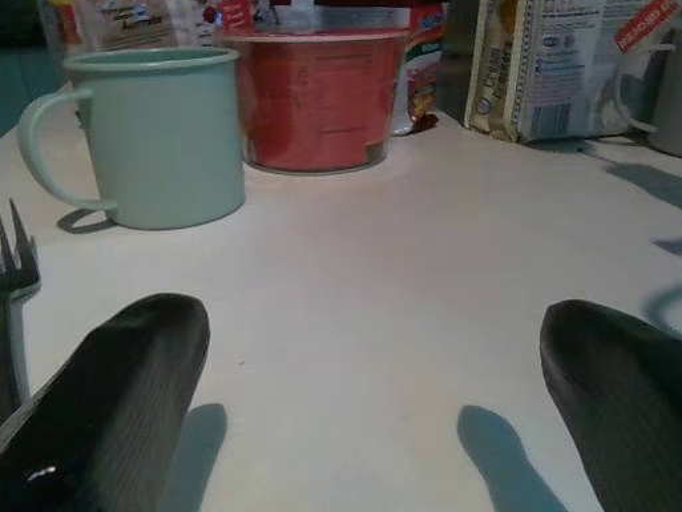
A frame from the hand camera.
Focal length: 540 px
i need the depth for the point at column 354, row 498 Approximately 132 millimetres
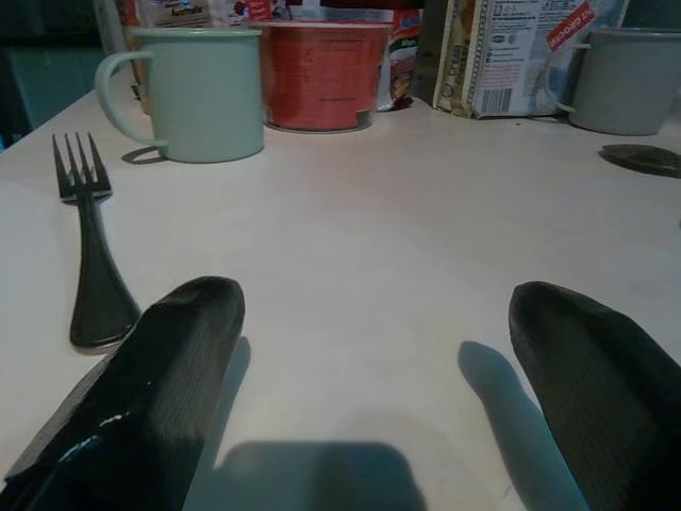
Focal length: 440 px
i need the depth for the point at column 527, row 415 Approximately 118 millimetres
